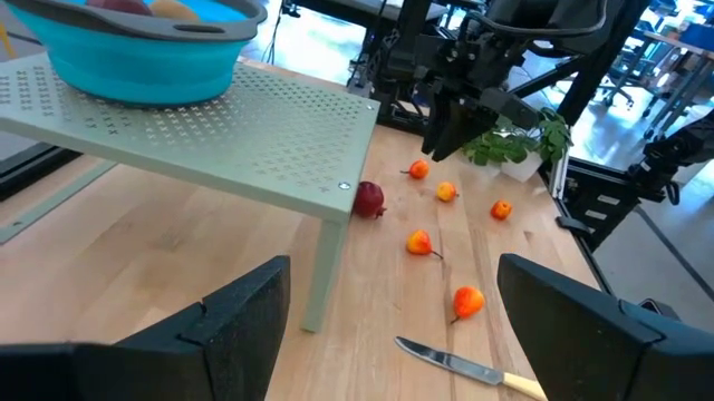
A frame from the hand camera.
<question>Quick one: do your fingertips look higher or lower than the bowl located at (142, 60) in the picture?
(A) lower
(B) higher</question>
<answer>(A) lower</answer>
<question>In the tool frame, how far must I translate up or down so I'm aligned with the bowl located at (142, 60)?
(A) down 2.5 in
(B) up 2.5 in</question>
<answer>(B) up 2.5 in</answer>
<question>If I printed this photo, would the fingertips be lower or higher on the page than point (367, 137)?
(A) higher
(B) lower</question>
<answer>(B) lower</answer>
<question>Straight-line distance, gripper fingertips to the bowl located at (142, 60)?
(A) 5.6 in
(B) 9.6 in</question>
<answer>(B) 9.6 in</answer>
